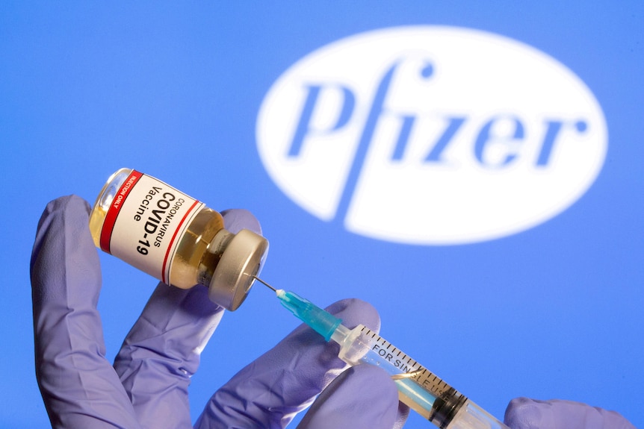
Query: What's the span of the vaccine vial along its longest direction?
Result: 0.038 meters
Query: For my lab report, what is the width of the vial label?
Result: 0.020 meters
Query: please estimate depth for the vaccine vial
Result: 0.205 meters
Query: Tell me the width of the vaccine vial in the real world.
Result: 0.019 meters
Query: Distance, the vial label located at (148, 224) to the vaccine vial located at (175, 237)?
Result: 0.007 meters
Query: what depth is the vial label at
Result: 0.206 meters
